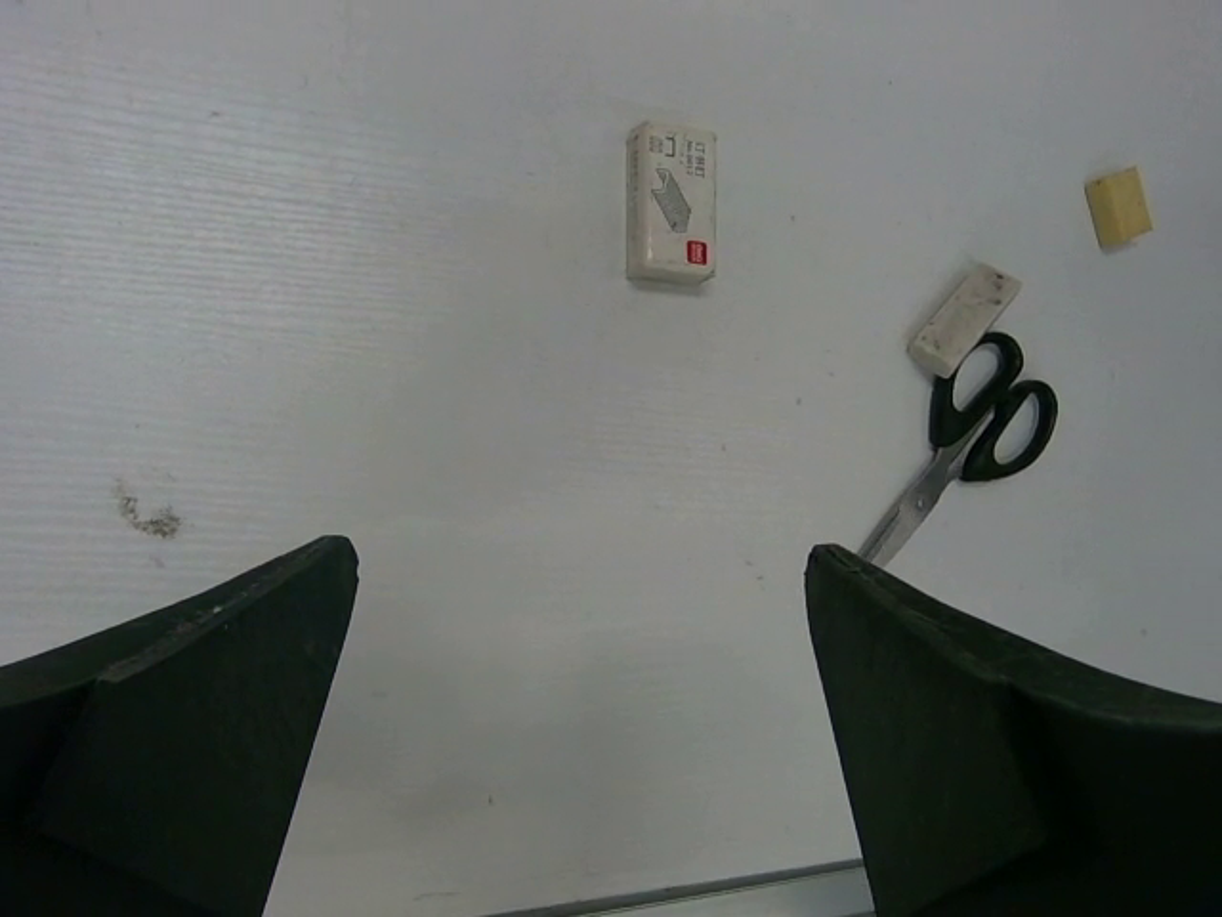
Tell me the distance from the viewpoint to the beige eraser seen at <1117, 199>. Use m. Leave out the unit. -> 0.35
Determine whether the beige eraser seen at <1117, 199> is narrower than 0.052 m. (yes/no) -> Yes.
